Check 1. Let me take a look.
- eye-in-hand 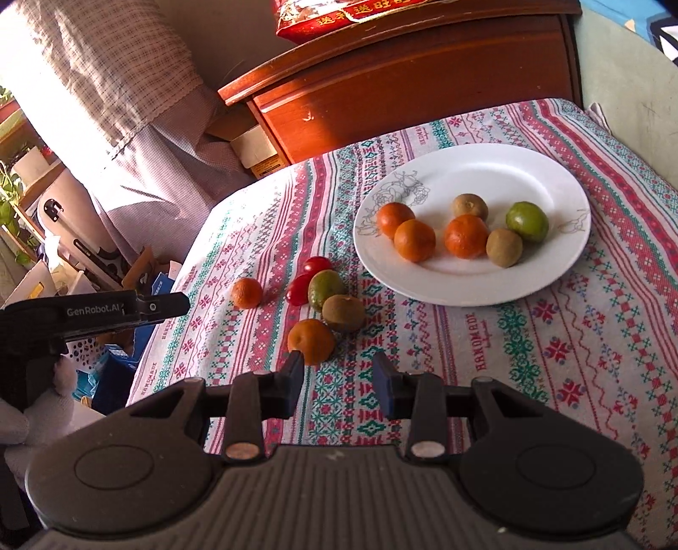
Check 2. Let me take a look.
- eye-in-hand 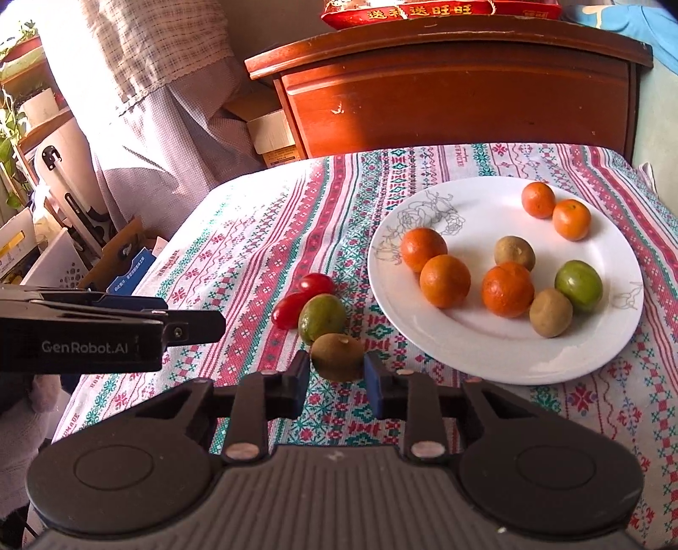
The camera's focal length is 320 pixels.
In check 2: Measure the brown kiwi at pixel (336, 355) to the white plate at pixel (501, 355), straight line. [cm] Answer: About 8.5 centimetres.
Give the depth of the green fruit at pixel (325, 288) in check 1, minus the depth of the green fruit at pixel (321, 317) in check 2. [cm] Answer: 5.0 centimetres.
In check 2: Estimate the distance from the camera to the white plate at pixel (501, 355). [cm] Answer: About 14.4 centimetres.
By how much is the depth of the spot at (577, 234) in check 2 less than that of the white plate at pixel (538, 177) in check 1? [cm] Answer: 4.8 centimetres.
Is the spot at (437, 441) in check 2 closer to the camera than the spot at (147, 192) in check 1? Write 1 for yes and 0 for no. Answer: 1
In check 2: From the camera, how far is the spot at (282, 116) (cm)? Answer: About 48.4 centimetres.
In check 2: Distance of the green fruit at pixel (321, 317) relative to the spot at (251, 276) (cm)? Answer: About 10.2 centimetres.
